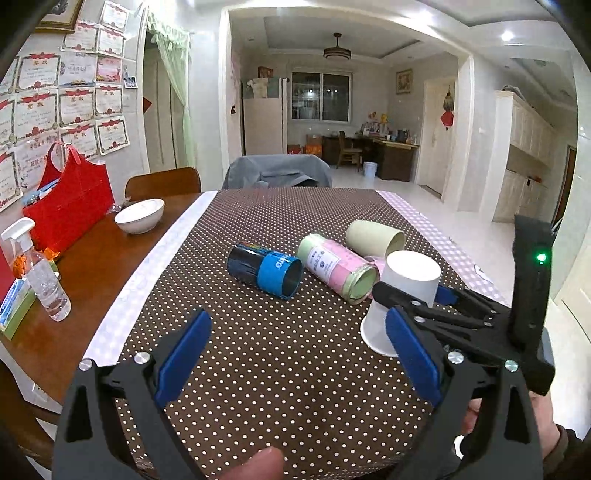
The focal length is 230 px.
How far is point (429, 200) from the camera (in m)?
2.97
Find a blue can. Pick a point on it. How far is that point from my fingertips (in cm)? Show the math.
Where the fingertips would meet: at (296, 307), depth ≈ 13.1 cm
Blue can: at (276, 272), depth ≈ 31.8 cm
Forward = object depth - fingertip depth = 31.8 - 13.1 = 18.7 cm
Right of the fingertips ≈ -3.0 cm
Down from the fingertips ≈ 0.0 cm
Distance = √(forward² + right² + down²) = √(18.7² + (-3.0)² + 0.0²) = 18.9 cm
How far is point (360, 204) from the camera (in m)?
0.70
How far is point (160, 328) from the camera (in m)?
0.28
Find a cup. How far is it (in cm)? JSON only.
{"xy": [374, 239], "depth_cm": 39.6}
